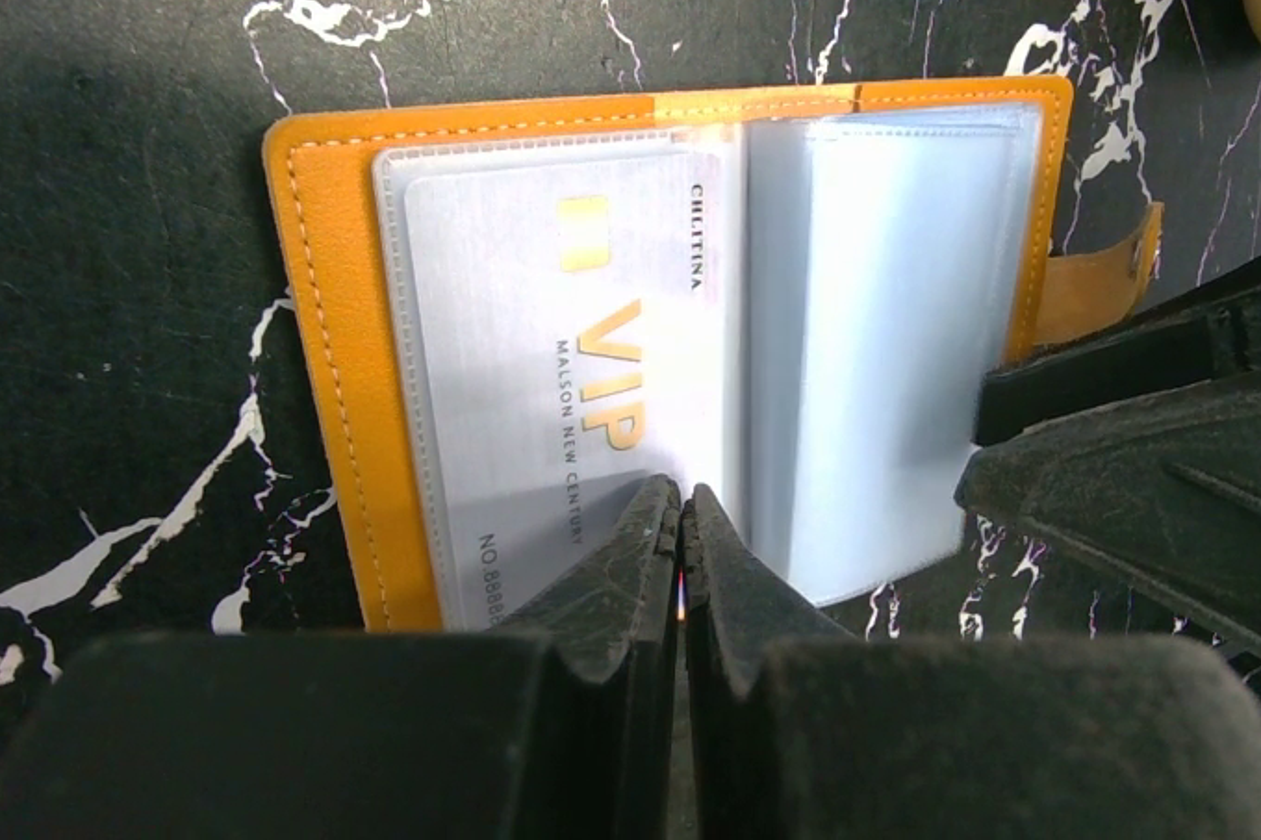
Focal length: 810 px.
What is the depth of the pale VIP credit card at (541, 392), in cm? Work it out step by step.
Actual span ~ 5.5 cm
Edges: (410, 405), (725, 374)
Apparent span = sqrt((725 - 410)**2 + (405 - 374)**2) = 317 px
Depth = focal length * actual span / apparent span = 810 * 5.5 / 317 = 14.1 cm
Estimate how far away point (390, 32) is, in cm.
11.0
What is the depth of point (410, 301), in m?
0.114
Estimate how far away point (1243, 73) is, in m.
0.216
